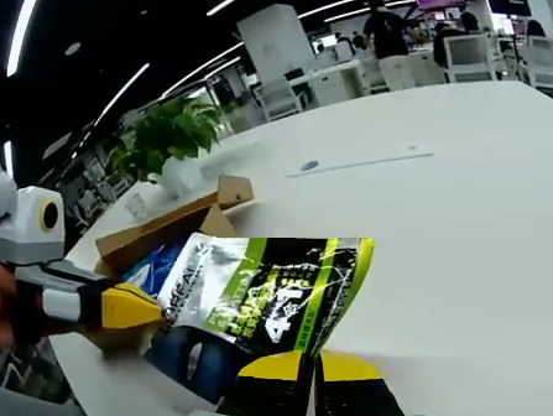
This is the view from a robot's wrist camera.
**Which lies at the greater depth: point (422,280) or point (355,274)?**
point (422,280)

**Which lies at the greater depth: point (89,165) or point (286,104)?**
point (89,165)

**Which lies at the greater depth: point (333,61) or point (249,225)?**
point (333,61)

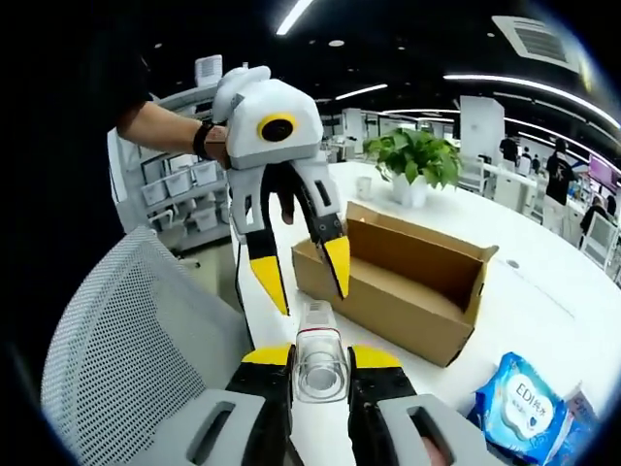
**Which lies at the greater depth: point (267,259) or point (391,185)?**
point (391,185)

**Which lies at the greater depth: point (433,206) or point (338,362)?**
point (433,206)

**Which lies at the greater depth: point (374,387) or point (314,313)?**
point (314,313)

